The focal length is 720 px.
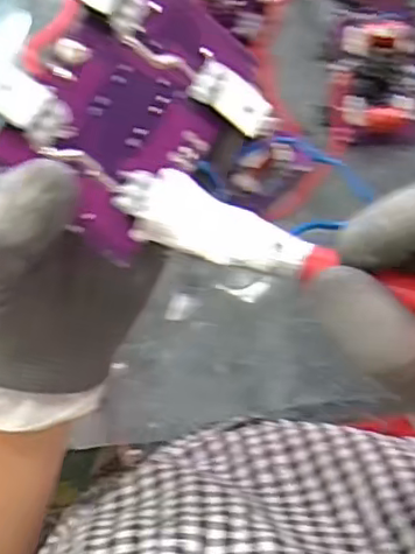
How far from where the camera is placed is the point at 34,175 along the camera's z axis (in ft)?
0.77

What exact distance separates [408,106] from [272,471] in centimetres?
32.8

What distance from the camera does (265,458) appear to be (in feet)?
1.10

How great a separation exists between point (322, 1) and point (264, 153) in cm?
13.1

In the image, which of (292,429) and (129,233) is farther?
(292,429)

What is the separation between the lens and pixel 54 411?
29.7cm

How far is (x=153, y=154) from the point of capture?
0.867ft

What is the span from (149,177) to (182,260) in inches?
10.77

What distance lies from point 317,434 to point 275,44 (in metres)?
0.34

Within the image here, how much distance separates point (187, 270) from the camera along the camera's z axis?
21.00 inches

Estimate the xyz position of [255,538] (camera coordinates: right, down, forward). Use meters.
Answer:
(0.018, 0.097, 0.262)

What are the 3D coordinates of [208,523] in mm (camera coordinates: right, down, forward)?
(0, 94, 269)

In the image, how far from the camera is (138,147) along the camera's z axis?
0.26 m

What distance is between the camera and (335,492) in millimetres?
304

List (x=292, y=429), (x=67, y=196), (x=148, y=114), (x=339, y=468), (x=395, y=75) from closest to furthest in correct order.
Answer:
(x=67, y=196) < (x=148, y=114) < (x=339, y=468) < (x=292, y=429) < (x=395, y=75)

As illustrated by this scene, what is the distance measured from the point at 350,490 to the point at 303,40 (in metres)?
0.38

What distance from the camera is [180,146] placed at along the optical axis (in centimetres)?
26.9

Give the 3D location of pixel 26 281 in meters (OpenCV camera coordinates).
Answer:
(-0.067, 0.002, 0.263)

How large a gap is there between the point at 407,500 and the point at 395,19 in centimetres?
39.8

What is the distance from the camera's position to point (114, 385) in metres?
0.55

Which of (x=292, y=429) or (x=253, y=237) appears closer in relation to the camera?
(x=253, y=237)

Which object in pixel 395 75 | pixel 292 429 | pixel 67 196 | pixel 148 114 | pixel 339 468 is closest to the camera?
pixel 67 196

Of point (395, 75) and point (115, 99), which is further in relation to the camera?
point (395, 75)
